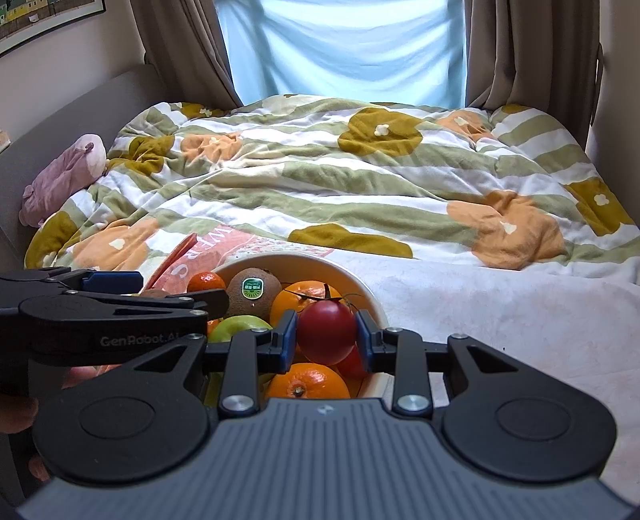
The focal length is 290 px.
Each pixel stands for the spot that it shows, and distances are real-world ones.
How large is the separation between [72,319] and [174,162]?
38.09 inches

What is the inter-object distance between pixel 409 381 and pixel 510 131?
110.2cm

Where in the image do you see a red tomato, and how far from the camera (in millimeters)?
(327, 331), 130 millimeters

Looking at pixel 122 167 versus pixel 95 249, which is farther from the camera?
pixel 122 167

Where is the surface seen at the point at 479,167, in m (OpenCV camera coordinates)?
(0.396, -0.199, 0.666)

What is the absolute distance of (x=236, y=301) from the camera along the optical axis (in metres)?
0.240

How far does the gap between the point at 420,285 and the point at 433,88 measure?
127.5 cm

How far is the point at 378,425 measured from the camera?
0.050 m

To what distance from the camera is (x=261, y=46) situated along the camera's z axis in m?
1.236

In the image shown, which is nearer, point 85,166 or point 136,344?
point 136,344

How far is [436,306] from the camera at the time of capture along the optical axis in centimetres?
26.3

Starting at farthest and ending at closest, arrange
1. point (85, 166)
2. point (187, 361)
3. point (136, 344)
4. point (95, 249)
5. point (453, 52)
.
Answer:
point (453, 52) > point (85, 166) > point (95, 249) > point (136, 344) > point (187, 361)

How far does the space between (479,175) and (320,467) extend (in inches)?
30.00

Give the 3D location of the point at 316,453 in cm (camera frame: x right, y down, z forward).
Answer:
(-0.1, 3.6, 4.3)

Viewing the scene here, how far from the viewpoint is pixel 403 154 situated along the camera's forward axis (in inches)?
29.69

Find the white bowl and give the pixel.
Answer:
(362,294)

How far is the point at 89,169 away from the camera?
2.444 ft

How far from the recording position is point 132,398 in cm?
5.0

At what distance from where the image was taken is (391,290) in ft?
0.928
